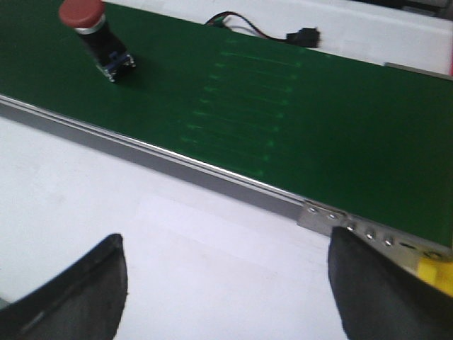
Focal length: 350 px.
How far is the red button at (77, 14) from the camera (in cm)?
26.9
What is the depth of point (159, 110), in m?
0.327
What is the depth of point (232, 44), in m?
0.352
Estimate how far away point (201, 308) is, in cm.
31.7
